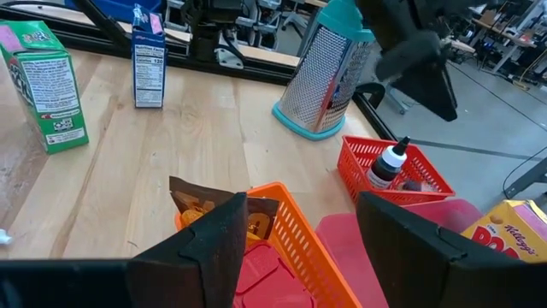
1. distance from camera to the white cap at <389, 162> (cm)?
Looks like 35.3 cm.
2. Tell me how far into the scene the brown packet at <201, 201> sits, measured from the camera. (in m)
It's roughly 0.201 m from the lens.
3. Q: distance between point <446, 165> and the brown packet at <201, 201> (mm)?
Somewhere around 2661 mm.
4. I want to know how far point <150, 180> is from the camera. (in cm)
It's 33.1 cm away.
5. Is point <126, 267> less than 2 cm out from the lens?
no
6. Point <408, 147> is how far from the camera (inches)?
I'd estimate 18.6 in.
